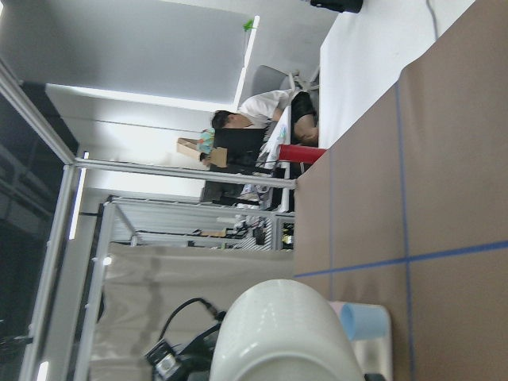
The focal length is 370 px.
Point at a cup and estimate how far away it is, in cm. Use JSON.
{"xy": [366, 321], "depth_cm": 74.6}
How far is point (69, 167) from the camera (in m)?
1.418
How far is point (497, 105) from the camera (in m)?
0.540
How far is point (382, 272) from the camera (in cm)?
82.0
